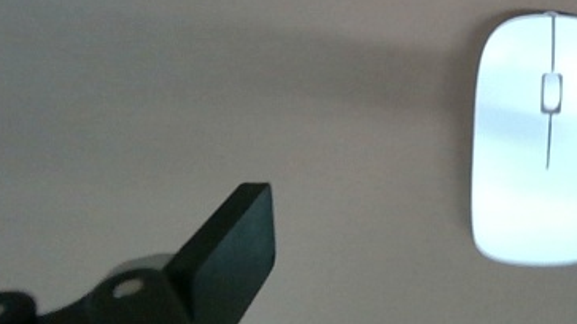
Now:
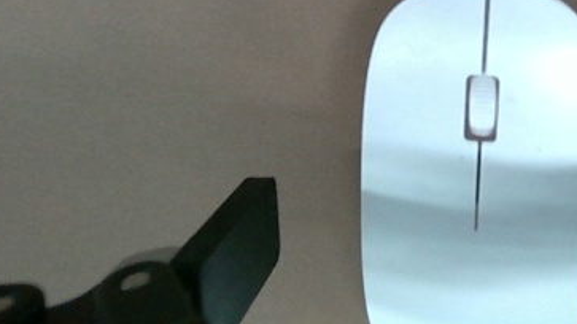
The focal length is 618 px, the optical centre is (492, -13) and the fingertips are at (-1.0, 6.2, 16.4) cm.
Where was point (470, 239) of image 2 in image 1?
[543, 173]
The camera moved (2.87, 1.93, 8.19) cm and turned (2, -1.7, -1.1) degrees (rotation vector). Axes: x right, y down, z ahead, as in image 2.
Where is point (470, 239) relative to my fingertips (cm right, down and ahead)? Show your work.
Match in image 1: (543, 173)
Lens distortion: small
With the camera's turn undone = (543, 173) rotated by (-2, 1.7, 1.1) degrees = (558, 198)
Shift in x = 558 - 470 = 88 px
Pixels from centre = 558 - 492 = 66 px
Depth = (focal length · move right - pixels from centre · move ahead) / shift = (618 · 2.87 - 66 · 8.19) / 88 = (1773.66 - 540.54) / 88 = 1233.12 / 88 = 14.0 cm
Right of the camera = (x - centre x) · depth / focal length = (470 - 492) · 14.0 / 618 = -0.5 cm
Down from the camera = (y - centre y) · depth / focal length = (239 - (-13)) · 14.0 / 618 = 5.7 cm
Offset = (right, down, depth) - fingertips = (-0.5, 5.7, 14.0) - (-1.0, 6.2, 16.4) = (0.5, -0.5, -2.4) cm
Between the fingers? yes
